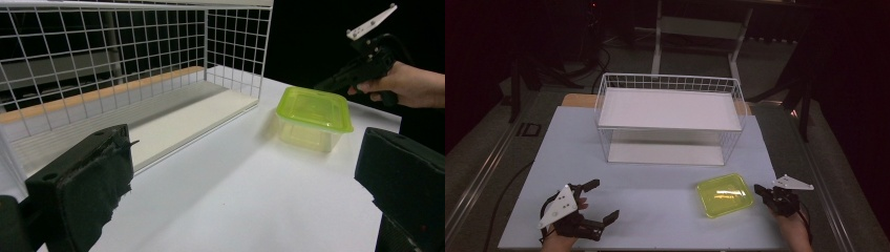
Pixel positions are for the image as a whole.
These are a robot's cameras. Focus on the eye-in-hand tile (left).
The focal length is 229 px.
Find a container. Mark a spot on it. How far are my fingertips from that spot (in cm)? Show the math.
Where the fingertips would meet: at (242, 141), depth ≈ 11.4 cm
Container: at (314, 107), depth ≈ 37.3 cm
Forward = object depth - fingertip depth = 37.3 - 11.4 = 25.9 cm
Right of the fingertips ≈ 14.1 cm
Down from the fingertips ≈ -3.8 cm
Distance = √(forward² + right² + down²) = √(25.9² + 14.1² + (-3.8)²) = 29.7 cm
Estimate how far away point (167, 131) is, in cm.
35.0
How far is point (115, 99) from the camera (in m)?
0.422
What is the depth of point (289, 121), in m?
0.335
